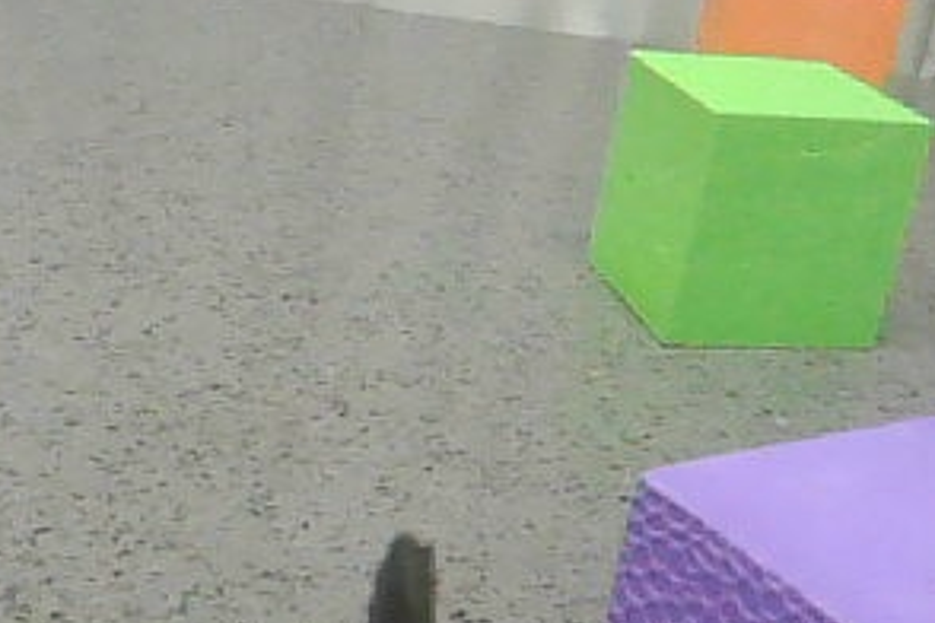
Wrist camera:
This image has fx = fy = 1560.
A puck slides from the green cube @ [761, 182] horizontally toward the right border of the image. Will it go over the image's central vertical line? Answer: no
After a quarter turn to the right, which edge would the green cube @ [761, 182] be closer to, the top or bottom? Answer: bottom
